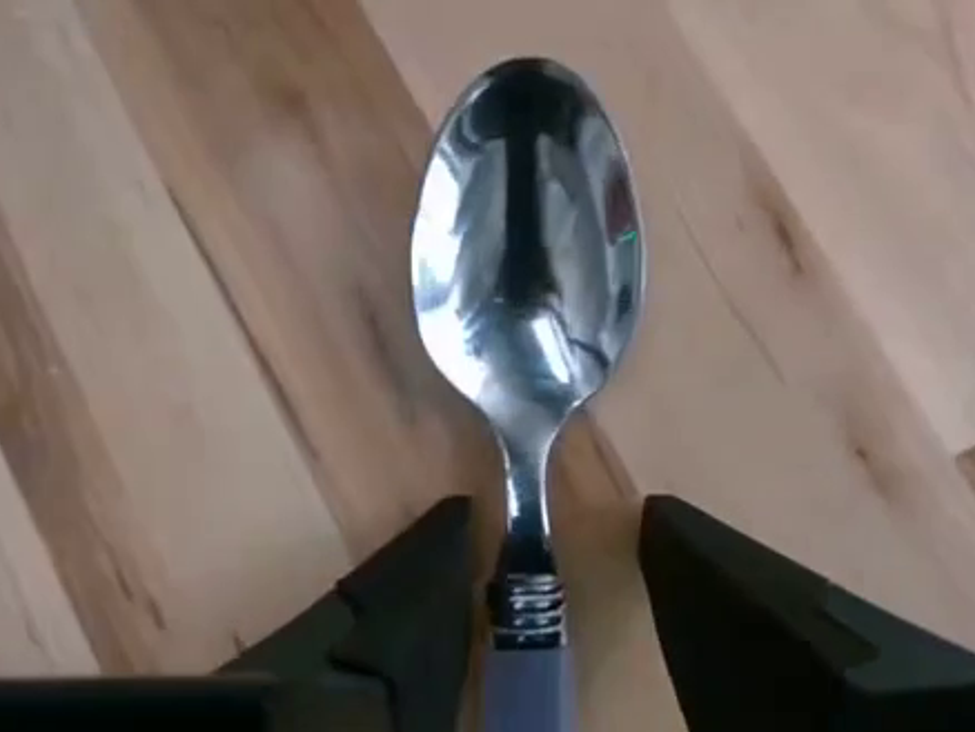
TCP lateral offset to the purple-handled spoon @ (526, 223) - 0.3 inches left
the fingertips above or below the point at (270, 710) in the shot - above
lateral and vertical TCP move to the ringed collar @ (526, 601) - 0.3 inches left, then 0.2 inches down
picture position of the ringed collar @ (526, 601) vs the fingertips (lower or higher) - lower
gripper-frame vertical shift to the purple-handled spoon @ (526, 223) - 1.7 inches up
